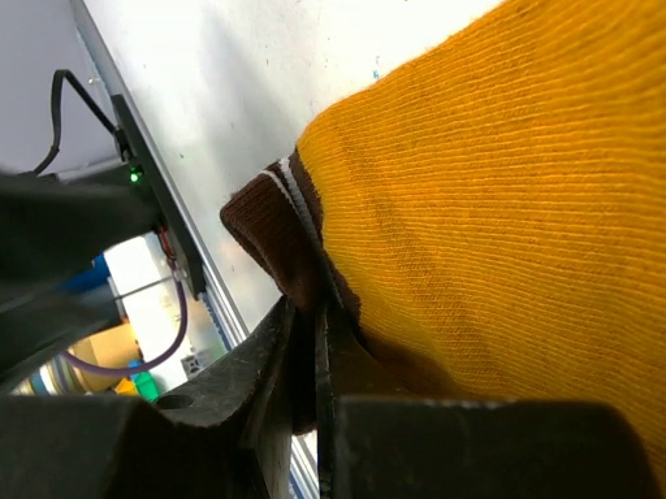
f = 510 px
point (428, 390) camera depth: 107 millimeters
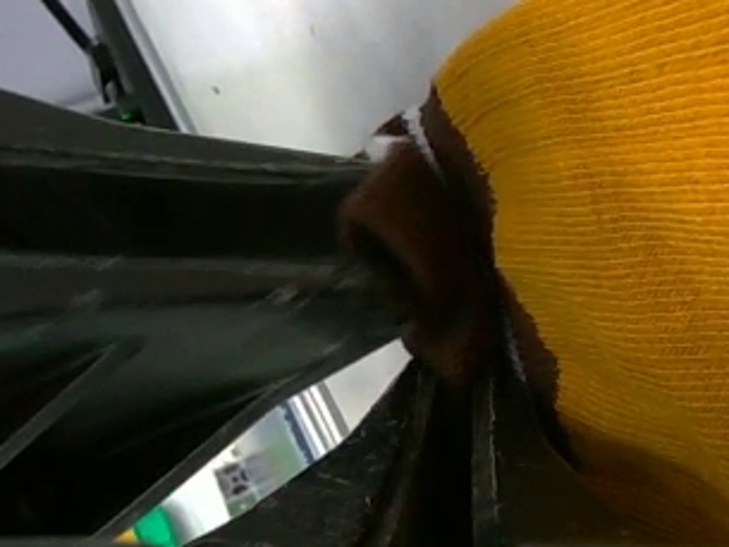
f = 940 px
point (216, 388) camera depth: 140 millimeters
